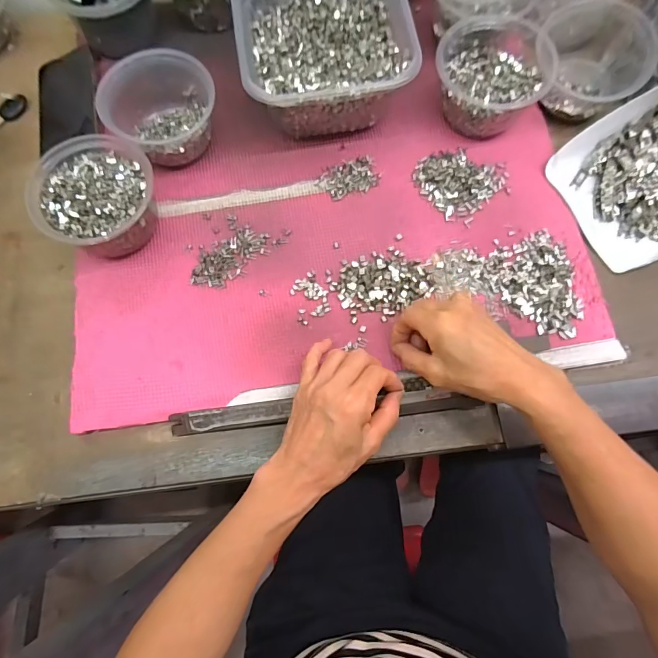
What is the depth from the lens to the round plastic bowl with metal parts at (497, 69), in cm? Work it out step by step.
Edges: (490, 15), (490, 138)
True size across the line of sight ≈ 13.1 cm
Size in pixels = 138 - 15 = 123 px
Focal length ≈ 410 px
Depth = focal length * true size / size in pixels = 410 * 13.1 / 123 = 43.7 cm
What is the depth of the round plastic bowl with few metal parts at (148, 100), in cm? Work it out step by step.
Edges: (95, 107), (214, 107)
True size across the line of sight ≈ 12.5 cm
Size in pixels = 214 - 95 = 119 px
Depth = focal length * true size / size in pixels = 410 * 12.5 / 119 = 43.1 cm
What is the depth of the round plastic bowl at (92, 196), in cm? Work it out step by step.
Edges: (27, 204), (156, 204)
True size across the line of sight ≈ 13.0 cm
Size in pixels = 156 - 27 = 129 px
Depth = focal length * true size / size in pixels = 410 * 13.0 / 129 = 41.3 cm
